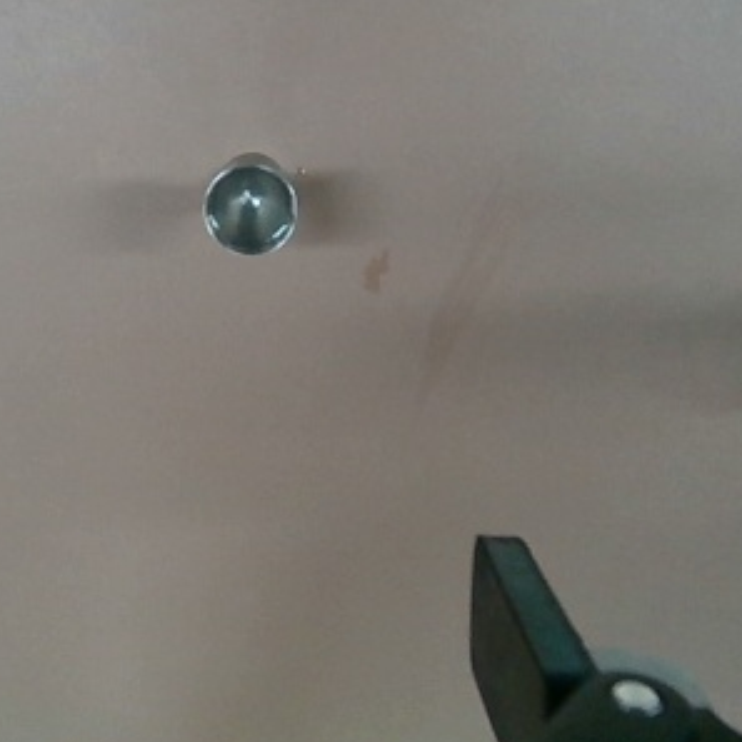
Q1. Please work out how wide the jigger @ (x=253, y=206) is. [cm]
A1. around 5.0 cm

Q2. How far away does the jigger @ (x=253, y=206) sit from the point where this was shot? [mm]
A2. around 505 mm

